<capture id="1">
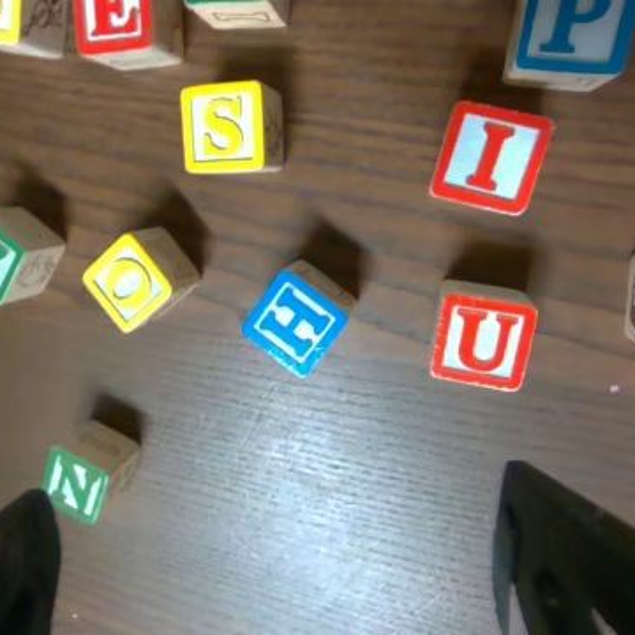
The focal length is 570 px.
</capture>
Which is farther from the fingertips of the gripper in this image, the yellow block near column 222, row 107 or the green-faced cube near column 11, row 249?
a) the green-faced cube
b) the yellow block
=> a) the green-faced cube
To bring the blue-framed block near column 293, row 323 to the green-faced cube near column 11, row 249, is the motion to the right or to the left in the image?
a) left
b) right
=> a) left
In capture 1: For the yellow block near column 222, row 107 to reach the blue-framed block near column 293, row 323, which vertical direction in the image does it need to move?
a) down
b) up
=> a) down
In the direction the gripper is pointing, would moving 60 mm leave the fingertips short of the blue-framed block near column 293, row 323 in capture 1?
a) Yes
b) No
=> a) Yes
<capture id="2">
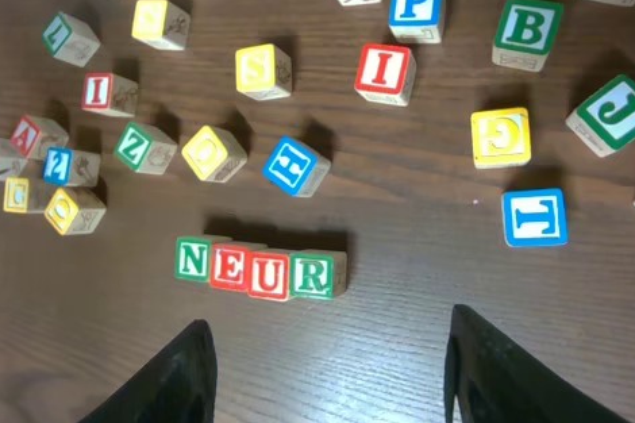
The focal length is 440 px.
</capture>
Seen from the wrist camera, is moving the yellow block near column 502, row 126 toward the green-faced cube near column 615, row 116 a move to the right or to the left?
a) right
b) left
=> a) right
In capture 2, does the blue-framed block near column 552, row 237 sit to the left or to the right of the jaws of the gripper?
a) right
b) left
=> a) right
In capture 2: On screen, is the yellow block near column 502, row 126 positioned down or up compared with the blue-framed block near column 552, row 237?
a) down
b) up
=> b) up
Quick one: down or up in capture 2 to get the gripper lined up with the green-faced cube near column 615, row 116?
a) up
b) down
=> a) up
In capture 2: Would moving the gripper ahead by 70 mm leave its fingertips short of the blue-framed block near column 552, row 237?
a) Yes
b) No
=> a) Yes
